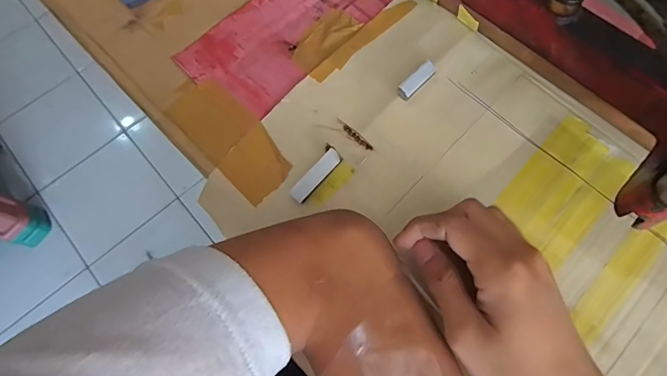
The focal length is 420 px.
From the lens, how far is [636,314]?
0.860 ft

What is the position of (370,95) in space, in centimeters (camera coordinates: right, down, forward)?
(3.0, -7.2, 32.2)

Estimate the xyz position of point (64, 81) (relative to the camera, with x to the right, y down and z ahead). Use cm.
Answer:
(-86.6, -34.6, 140.7)

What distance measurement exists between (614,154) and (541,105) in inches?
2.51

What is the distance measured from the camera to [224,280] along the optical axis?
0.661ft

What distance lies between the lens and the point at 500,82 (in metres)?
0.325

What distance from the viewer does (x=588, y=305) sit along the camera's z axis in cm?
26.8

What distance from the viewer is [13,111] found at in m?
1.382

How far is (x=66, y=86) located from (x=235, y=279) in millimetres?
1498

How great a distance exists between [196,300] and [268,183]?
0.424 ft

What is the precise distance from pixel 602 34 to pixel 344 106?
0.587 ft

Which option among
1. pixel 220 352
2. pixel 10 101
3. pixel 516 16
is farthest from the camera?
pixel 10 101

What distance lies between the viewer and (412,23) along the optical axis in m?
0.343

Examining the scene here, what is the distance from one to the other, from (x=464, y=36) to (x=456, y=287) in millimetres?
209

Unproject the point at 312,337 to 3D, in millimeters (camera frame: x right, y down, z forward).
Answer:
(-10, 77, 219)

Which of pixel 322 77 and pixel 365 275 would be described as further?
pixel 322 77

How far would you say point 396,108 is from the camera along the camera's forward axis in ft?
1.044

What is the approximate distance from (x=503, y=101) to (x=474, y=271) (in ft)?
0.514

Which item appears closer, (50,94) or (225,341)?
(225,341)

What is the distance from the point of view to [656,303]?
263mm

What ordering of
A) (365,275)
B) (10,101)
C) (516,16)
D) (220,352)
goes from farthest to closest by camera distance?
(10,101)
(516,16)
(365,275)
(220,352)

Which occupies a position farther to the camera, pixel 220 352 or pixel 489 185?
pixel 489 185

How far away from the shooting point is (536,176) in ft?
0.983
